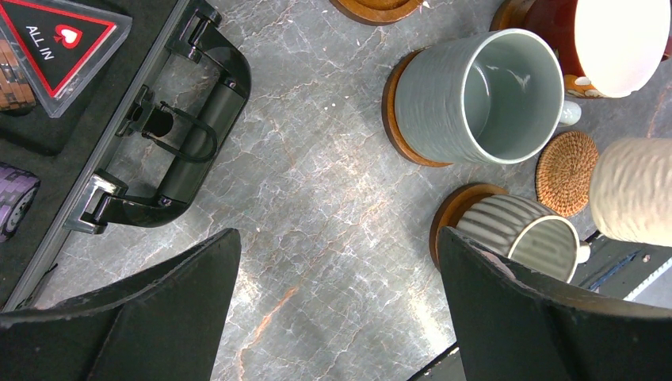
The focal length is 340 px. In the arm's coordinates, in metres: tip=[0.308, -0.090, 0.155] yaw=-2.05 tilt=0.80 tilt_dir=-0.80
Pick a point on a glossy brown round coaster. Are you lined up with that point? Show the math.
Glossy brown round coaster: pixel (452, 210)
Going straight down, the gripper lands at: (284, 191)
Offset right in the picture ≈ 0.162 m
Offset up in the picture ≈ -0.026 m
Picture right, in the arm's axes = (cos(yaw), sin(yaw)) = (cos(-2.05), sin(-2.05)) = (-0.461, -0.887)
Picture up, in the arm's axes = (-sin(yaw), cos(yaw)) = (0.887, -0.461)
Move = offset right × picture right + offset up × picture up = 0.162 × (-0.461, -0.887) + (-0.026) × (0.887, -0.461) = (-0.098, -0.132) m
New position = tip + move = (0.308, -0.090) + (-0.098, -0.132) = (0.210, -0.222) m
Distance to move = √((-0.098)² + (-0.132)²) = 0.164 m
Lined up (within 0.02 m)? 0.164 ≥ 0.02, so no
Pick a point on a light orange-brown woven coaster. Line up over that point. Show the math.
Light orange-brown woven coaster: pixel (564, 172)
Going straight down, the gripper lands at: (284, 191)
Offset right in the picture ≈ 0.318 m
Offset up in the picture ≈ 0.005 m
Picture right, in the arm's axes = (cos(yaw), sin(yaw)) = (cos(-2.05), sin(-2.05)) = (-0.461, -0.887)
Picture up, in the arm's axes = (-sin(yaw), cos(yaw)) = (0.887, -0.461)
Move = offset right × picture right + offset up × picture up = 0.318 × (-0.461, -0.887) + 0.005 × (0.887, -0.461) = (-0.142, -0.284) m
New position = tip + move = (0.308, -0.090) + (-0.142, -0.284) = (0.166, -0.374) m
Distance to move = √((-0.142)² + (-0.284)²) = 0.318 m
Lined up to begin with (within 0.02 m)? 0.318 ≥ 0.02, so no
